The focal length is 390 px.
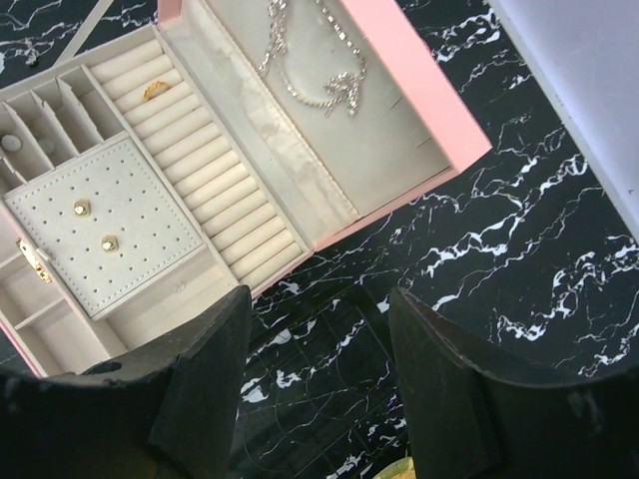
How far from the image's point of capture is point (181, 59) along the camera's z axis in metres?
0.31

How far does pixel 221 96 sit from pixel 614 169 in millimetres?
509

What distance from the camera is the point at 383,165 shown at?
23.3 cm

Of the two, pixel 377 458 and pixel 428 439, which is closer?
pixel 428 439

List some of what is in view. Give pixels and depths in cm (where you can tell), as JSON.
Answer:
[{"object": "lid", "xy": [419, 100], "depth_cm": 17.3}, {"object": "chain", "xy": [334, 89]}]

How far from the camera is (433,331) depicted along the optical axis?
3.78 inches

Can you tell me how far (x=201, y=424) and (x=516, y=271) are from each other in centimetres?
45.6

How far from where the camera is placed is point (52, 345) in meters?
0.33

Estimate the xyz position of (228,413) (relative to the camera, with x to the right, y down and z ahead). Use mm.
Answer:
(-27, 48, 109)

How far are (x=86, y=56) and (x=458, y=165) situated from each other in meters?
0.29

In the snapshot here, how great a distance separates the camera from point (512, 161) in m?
0.48

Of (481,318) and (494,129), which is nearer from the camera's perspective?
(481,318)

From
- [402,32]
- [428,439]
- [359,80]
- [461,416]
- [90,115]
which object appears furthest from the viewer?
[90,115]

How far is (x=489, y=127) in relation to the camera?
1.564 ft

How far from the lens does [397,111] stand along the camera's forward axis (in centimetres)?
19.8

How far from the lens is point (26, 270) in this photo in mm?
328

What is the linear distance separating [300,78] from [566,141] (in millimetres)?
418

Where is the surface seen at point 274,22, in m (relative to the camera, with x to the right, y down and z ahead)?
(-0.030, -0.133, 0.232)
